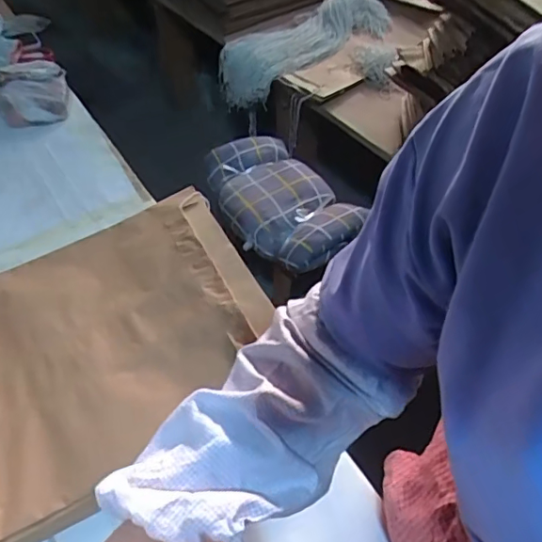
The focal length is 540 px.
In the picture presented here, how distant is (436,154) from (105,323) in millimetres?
550

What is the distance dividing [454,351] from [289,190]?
1.007 meters

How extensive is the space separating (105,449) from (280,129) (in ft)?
3.660

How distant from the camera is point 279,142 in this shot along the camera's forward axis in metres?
1.384

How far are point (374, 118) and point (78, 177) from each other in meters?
0.796

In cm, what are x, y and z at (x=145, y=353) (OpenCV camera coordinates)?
(-16.4, 10.7, 70.2)

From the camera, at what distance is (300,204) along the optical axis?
4.035ft

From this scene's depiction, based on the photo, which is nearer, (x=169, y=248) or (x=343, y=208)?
(x=169, y=248)

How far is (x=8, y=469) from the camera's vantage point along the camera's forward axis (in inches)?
23.67

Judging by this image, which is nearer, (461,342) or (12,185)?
(461,342)

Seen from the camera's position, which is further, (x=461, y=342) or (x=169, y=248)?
(x=169, y=248)

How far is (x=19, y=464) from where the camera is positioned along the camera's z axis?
1.996 feet

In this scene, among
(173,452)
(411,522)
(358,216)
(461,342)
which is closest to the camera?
(461,342)

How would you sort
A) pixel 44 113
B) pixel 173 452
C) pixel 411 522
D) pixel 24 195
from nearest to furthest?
pixel 173 452 → pixel 411 522 → pixel 24 195 → pixel 44 113

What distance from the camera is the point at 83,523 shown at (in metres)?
0.625

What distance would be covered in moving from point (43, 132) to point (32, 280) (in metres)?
0.451

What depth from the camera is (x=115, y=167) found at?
1.042m

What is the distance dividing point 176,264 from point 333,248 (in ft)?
1.586

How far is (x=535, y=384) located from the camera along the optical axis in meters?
0.232

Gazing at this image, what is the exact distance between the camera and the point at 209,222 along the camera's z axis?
2.591 feet

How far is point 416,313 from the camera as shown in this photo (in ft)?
1.016

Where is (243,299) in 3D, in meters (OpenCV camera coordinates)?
(-0.036, 0.037, 0.700)

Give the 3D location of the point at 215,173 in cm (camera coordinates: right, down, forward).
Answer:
(-13.8, -24.0, 132.5)
